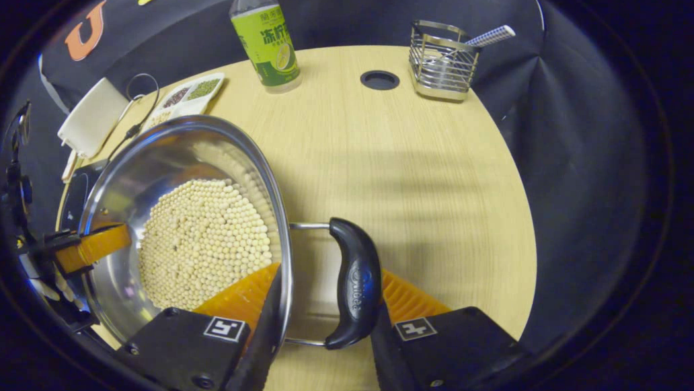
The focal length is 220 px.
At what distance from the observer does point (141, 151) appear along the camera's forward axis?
0.151m

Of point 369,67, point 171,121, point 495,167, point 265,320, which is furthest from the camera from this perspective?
point 369,67

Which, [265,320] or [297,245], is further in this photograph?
[297,245]

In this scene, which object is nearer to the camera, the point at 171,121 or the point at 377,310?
the point at 377,310

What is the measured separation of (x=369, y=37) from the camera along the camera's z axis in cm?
41.6

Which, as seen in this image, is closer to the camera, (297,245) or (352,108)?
(297,245)

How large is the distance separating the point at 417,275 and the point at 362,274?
0.283 feet

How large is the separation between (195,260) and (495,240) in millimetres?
292

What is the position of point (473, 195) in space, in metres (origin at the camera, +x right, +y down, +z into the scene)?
(0.128, 0.002, 0.191)

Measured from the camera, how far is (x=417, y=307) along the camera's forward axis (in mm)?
90

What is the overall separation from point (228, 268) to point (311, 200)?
0.107 metres

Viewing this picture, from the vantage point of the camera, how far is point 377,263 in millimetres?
108

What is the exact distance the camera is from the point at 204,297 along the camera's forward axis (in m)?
0.148

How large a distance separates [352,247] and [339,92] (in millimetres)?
251

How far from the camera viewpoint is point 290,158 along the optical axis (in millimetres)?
222

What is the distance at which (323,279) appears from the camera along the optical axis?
0.167 meters

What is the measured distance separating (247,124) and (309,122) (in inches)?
3.43

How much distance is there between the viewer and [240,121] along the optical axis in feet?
0.841

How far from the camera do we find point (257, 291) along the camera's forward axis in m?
0.099

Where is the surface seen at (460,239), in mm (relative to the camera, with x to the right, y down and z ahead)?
(104, 45, 174)

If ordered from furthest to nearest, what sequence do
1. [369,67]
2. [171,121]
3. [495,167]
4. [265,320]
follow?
[369,67], [495,167], [171,121], [265,320]

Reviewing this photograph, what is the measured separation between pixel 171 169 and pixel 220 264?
0.451 feet

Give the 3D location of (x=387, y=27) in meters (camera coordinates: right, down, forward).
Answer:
(0.125, -0.476, 0.383)
